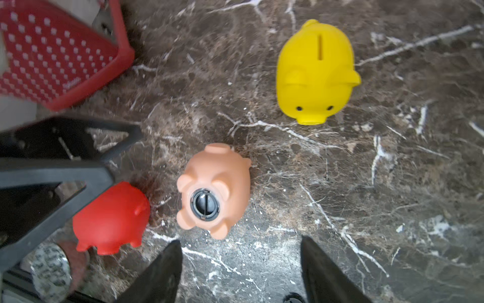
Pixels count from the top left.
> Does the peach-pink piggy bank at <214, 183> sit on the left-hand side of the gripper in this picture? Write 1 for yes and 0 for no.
1
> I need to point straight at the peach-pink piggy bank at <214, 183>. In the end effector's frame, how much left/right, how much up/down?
The gripper should go 0.04m left and 0.04m down.
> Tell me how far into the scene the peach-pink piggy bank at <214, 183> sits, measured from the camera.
The depth is 0.21m.
